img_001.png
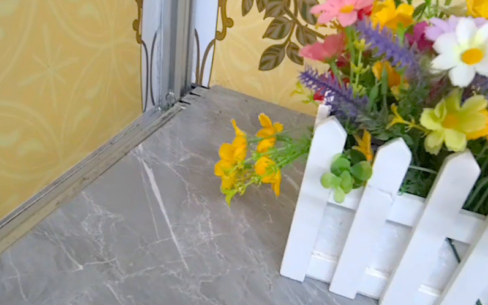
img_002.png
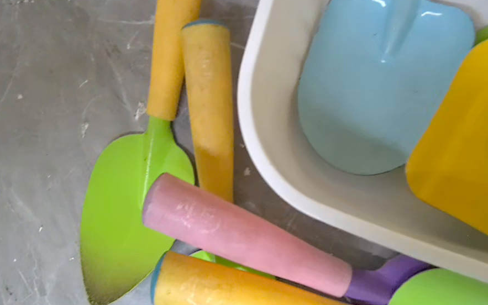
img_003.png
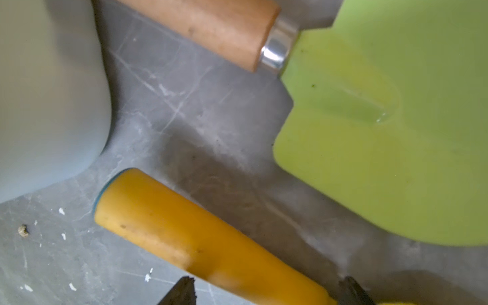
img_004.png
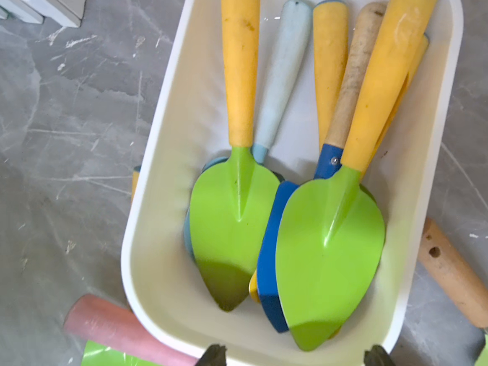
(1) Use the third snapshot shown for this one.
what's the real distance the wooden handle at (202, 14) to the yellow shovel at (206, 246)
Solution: 7.7 cm.
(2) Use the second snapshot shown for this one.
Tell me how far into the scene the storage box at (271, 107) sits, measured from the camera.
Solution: 17.7 cm.
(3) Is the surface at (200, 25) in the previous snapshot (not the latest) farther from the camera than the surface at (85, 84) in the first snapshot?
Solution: No.
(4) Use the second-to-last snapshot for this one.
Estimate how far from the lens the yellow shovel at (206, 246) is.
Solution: 8.8 cm.
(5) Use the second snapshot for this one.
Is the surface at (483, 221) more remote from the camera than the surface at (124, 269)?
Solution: No.
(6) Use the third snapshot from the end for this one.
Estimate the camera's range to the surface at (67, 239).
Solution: 24.5 cm.
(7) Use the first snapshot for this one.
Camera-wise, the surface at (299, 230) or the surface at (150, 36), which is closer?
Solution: The surface at (299, 230).
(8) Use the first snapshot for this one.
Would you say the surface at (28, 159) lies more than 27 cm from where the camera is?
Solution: Yes.
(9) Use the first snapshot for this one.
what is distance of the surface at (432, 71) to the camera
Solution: 18.5 cm.
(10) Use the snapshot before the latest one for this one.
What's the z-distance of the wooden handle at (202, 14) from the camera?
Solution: 7.5 cm.
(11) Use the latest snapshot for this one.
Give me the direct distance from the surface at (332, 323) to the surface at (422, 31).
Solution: 17.4 cm.
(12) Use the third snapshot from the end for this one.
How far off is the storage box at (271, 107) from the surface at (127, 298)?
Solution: 14.5 cm.
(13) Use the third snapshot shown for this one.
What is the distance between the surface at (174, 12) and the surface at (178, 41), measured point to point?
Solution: 3.0 cm.
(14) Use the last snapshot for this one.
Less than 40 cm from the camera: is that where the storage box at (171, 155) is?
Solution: Yes.
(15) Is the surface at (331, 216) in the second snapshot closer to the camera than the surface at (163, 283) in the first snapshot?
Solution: Yes.
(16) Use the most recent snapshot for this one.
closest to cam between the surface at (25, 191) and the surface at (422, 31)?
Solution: The surface at (422, 31).
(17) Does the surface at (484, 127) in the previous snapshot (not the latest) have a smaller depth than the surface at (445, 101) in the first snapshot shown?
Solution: Yes.
